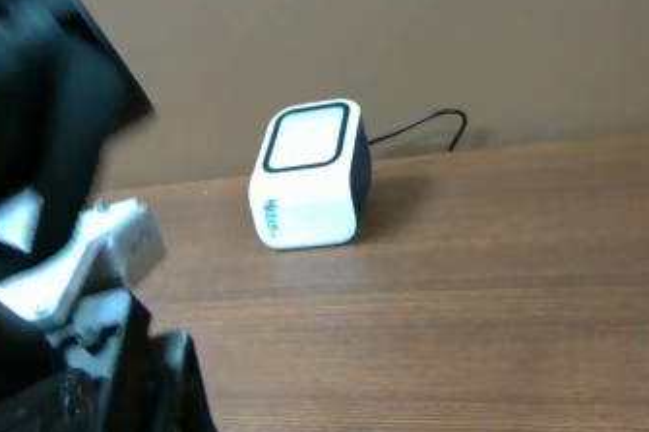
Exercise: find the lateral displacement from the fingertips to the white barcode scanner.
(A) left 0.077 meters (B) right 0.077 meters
A
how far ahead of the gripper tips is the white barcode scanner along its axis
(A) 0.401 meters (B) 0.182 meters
A
